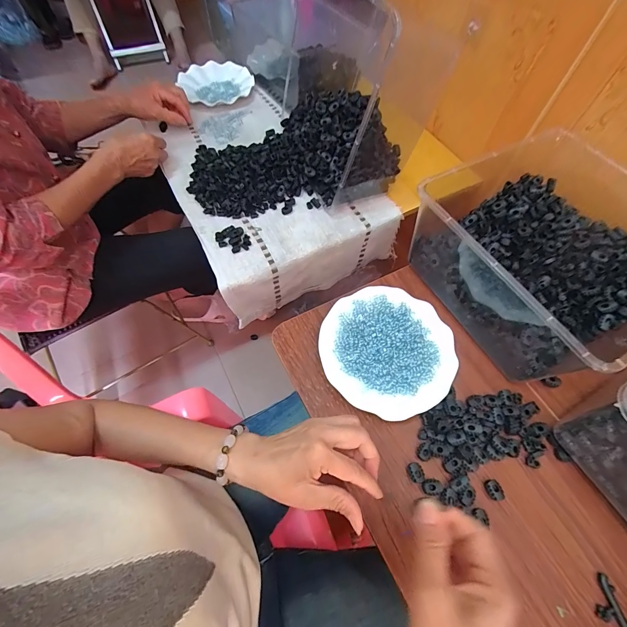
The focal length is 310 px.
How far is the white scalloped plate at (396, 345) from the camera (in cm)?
44.4
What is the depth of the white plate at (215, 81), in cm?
79.4
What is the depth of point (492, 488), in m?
0.37
